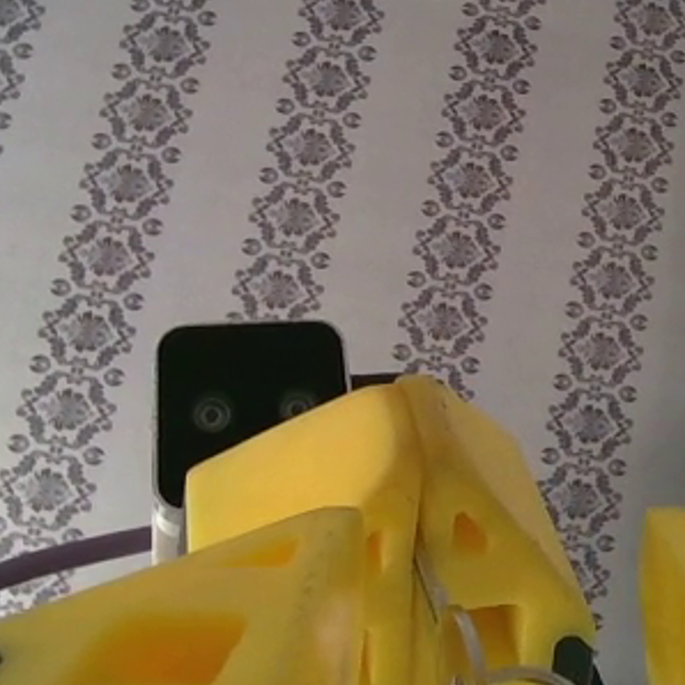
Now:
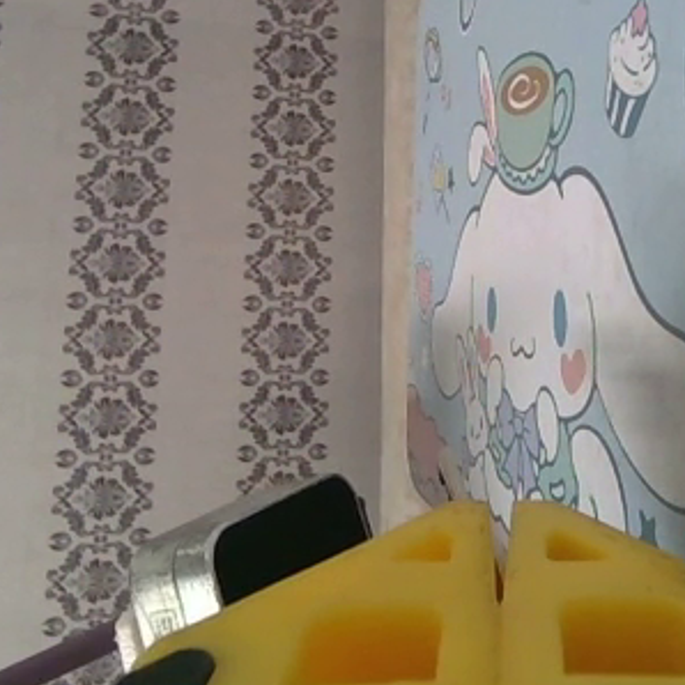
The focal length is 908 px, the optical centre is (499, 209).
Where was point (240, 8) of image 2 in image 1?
[597, 22]
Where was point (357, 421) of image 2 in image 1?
[659, 445]
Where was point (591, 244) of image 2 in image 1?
out of view
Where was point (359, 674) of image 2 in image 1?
on the gripper
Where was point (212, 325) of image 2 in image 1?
[534, 324]
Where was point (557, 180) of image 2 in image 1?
out of view
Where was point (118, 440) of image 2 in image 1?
hidden
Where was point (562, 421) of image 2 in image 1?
out of view
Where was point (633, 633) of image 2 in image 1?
on the gripper
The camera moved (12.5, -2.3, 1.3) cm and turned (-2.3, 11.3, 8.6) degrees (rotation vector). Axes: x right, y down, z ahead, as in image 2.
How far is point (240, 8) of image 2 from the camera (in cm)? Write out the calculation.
Match in image 1: (597, 22)
Lens distortion: small
Without the rotation = (597, 22) rotated by (2.3, -11.3, -8.6) degrees = (386, -16)
Disparity in x = 386 - 240 = 146 px
Pixels from centre = 386 - 499 = -113 px
Depth = (focal length * move right - pixels from centre * move ahead) / disparity = (908 * 12.5 - (-113) * 1.3) / 146 = (11350 - (-146.9)) / 146 = 11496.9 / 146 = 78.7 cm
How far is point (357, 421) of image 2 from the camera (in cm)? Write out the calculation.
Match in image 1: (659, 445)
Lens distortion: small
Without the rotation = (659, 445) rotated by (2.3, -11.3, -8.6) degrees = (508, 390)
Disparity in x = 508 - 357 = 151 px
Pixels from centre = 508 - 499 = 9 px
Depth = (focal length * move right - pixels from centre * move ahead) / disparity = (908 * 12.5 - 9 * 1.3) / 151 = (11350 - 11.7) / 151 = 11338.3 / 151 = 75.1 cm
